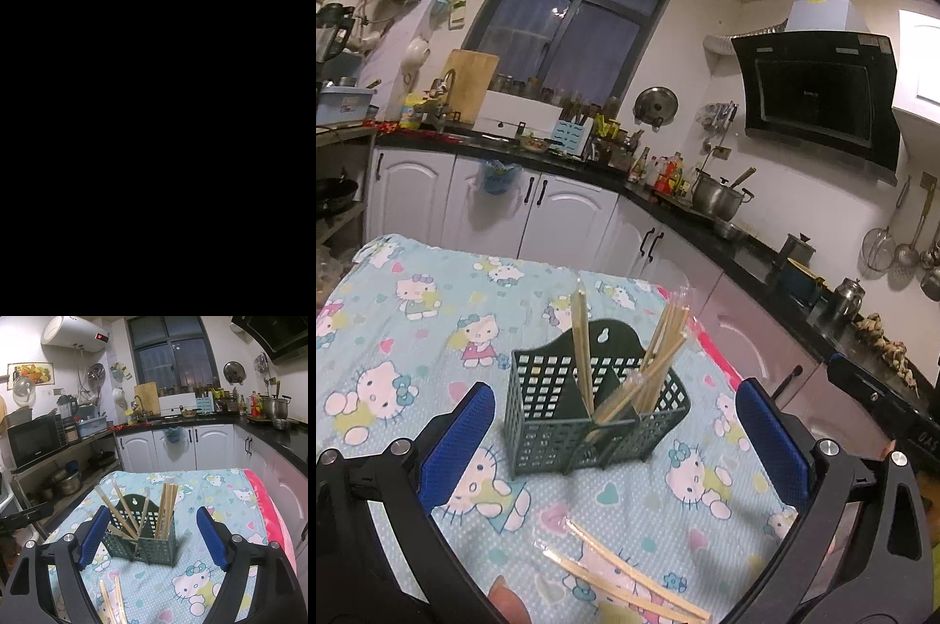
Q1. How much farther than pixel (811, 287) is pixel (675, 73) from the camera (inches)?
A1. 32.9 inches

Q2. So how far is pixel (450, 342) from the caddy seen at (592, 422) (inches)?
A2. 10.2 inches

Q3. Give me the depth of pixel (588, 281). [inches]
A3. 27.3 inches

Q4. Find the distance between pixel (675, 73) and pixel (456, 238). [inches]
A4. 69.2 inches

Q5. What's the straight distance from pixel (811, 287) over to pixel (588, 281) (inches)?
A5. 23.4 inches

